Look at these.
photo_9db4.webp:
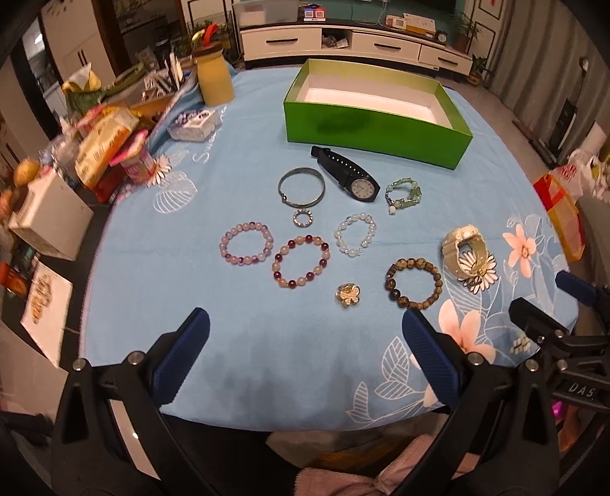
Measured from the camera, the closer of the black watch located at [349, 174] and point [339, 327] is point [339, 327].
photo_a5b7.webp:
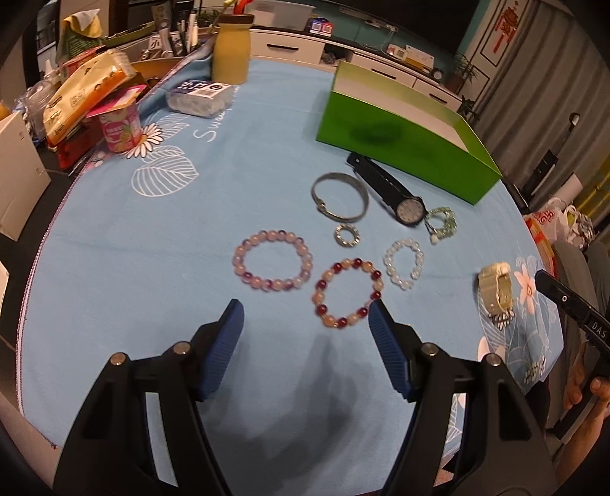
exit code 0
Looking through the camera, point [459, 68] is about 57.7 inches away.
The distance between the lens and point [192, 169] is 8.2 inches.
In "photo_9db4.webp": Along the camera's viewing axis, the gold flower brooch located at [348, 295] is 8.4 inches out.
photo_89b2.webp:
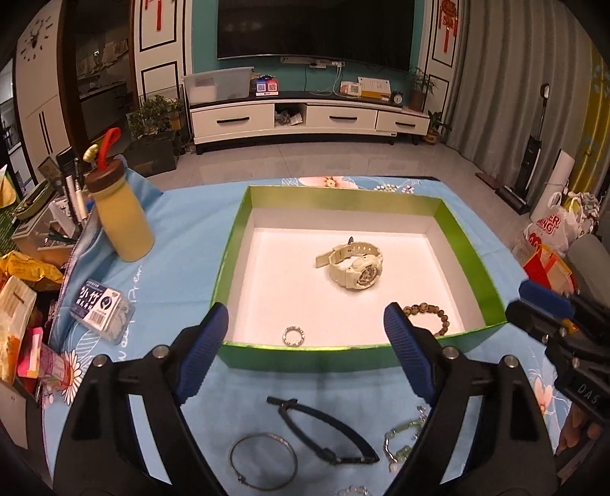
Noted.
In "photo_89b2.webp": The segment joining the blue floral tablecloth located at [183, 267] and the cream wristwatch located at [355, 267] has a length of 8.5 inches.
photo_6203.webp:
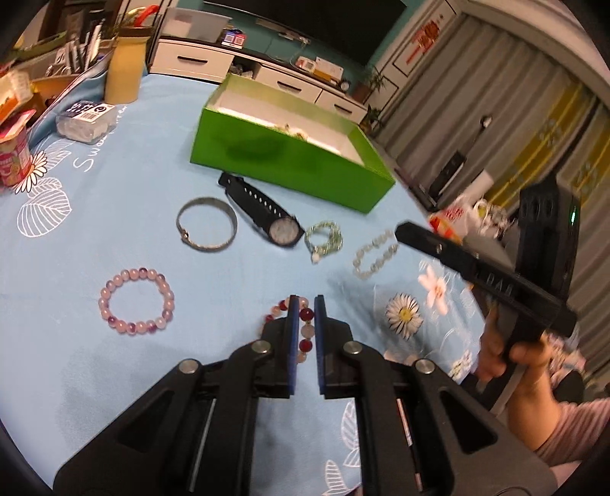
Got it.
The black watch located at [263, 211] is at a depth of 8.8 inches.
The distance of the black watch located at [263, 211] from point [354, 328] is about 5.7 inches.
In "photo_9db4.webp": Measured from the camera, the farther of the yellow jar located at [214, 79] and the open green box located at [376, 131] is the yellow jar.
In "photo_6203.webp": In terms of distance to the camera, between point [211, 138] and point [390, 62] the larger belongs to point [390, 62].
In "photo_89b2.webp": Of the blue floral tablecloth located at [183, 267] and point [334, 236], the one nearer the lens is the blue floral tablecloth located at [183, 267].
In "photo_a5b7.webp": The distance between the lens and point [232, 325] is 4.0 inches.
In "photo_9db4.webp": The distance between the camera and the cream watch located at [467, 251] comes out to 9.6 inches.
